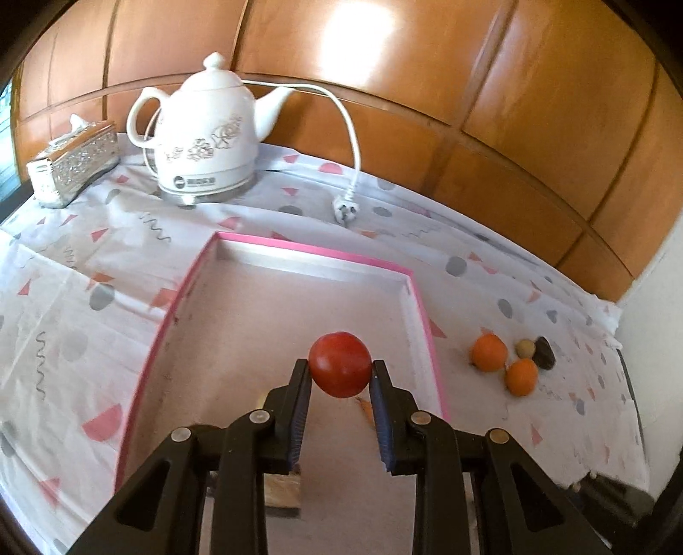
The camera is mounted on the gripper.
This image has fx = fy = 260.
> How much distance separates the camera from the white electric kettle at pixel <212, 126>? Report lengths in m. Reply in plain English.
Measured from the camera, the white electric kettle at pixel <212, 126> is 0.222 m away.
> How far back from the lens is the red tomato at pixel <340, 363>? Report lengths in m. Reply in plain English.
Measured from the camera, the red tomato at pixel <340, 363> is 0.108 m away.
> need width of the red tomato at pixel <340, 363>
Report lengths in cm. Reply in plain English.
To grasp the red tomato at pixel <340, 363>, the gripper must open about 2.7 cm.
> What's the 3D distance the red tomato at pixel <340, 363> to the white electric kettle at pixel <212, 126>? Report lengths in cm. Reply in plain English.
Measured point to point, the red tomato at pixel <340, 363> and the white electric kettle at pixel <212, 126> are 28.5 cm apart.
